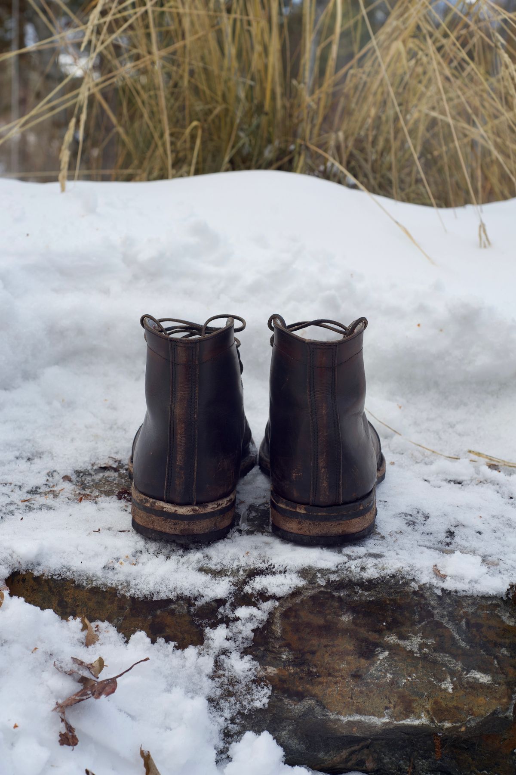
The pair of brown leather boots lies at roughly 0.732 m from the camera.
Side to side, the width of the leather boot at (319, 435) is about 0.108 m.
The width across the pair of brown leather boots works out to 0.224 m.
A string stretched from the pair of brown leather boots at (222, 442) to the leather boot at (319, 435) would measure 0.096 m.
